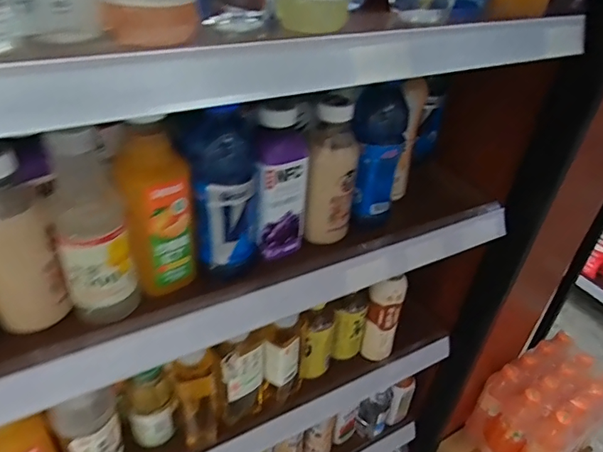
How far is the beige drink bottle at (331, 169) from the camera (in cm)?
56.6
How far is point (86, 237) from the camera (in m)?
0.409
